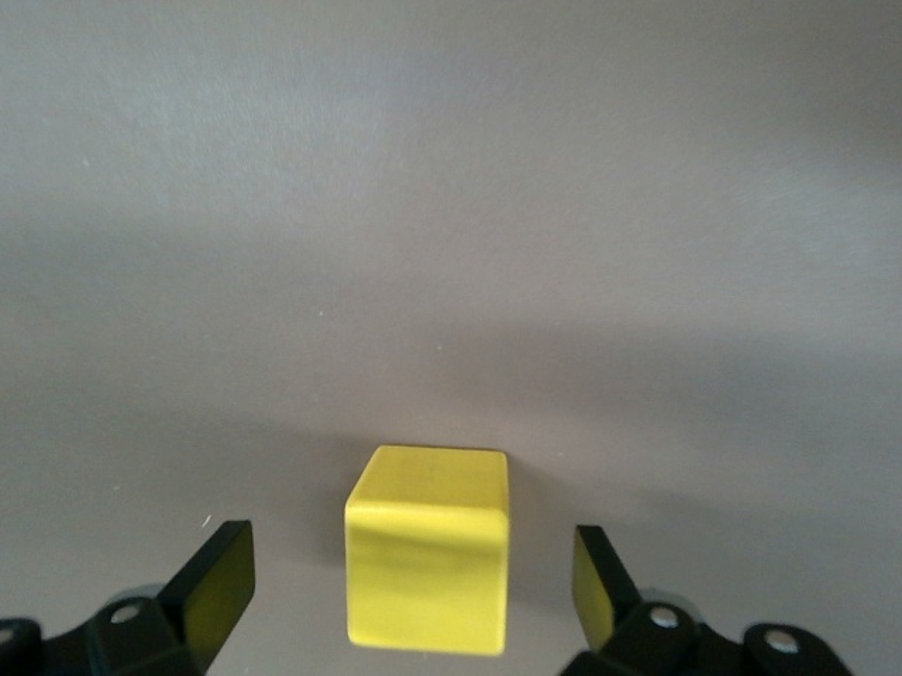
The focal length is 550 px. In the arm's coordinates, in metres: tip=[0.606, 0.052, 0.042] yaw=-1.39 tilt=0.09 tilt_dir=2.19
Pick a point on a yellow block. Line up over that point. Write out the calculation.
Yellow block: pixel (427, 514)
Going straight down, the gripper lands at: (419, 534)
Offset right in the image ≈ 0.002 m
Offset up in the image ≈ 0.006 m
Image right, in the arm's axes = (cos(yaw), sin(yaw)) = (cos(-1.39), sin(-1.39)) = (0.180, -0.984)
Image up, in the arm's axes = (-sin(yaw), cos(yaw)) = (0.984, 0.180)
Move = offset right × image right + offset up × image up = 0.002 × (0.180, -0.984) + 0.006 × (0.984, 0.180) = (0.006, -0.001) m
Target = tip + move = (0.606, 0.052) + (0.006, -0.001) = (0.612, 0.051) m
Distance to move = √(0.006² + (-0.001)²) = 0.006 m
Already lined up (within 0.02 m)? 0.006 < 0.02, so yes
